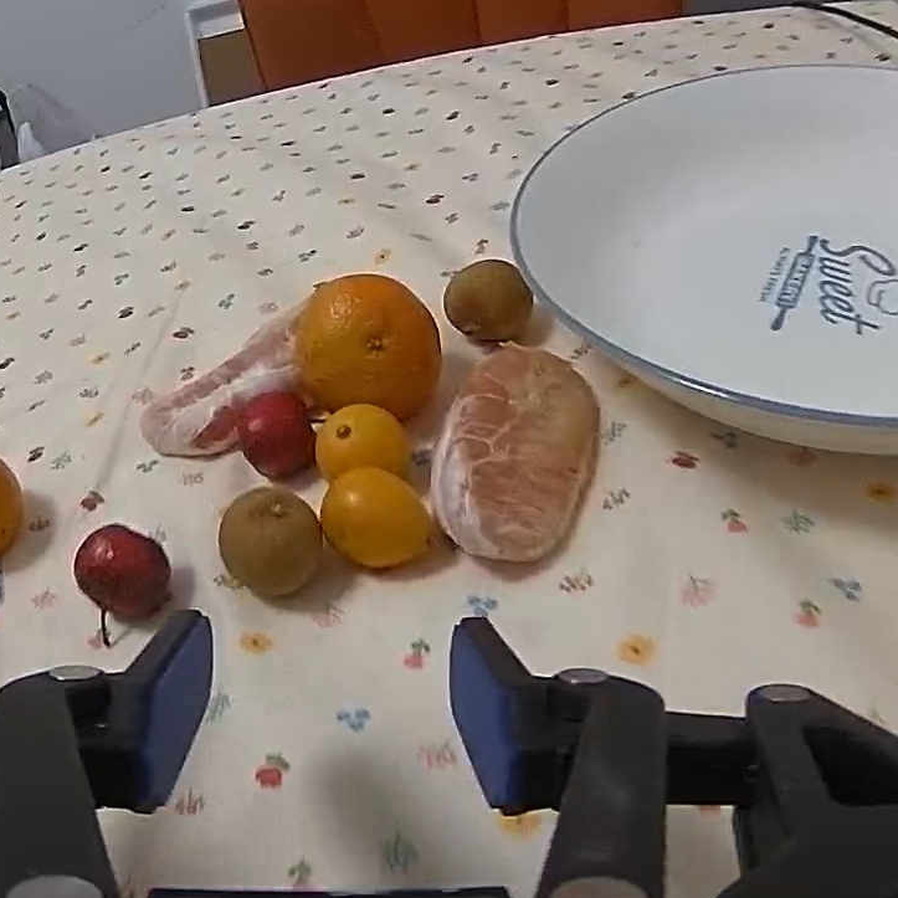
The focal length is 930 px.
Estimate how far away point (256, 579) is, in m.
0.227
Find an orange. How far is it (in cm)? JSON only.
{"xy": [368, 340], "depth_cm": 25.5}
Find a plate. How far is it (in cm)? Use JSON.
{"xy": [886, 262], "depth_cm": 25.9}
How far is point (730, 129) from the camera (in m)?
0.311
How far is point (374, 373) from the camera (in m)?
0.256
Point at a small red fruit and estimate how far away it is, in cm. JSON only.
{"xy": [278, 441], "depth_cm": 26.2}
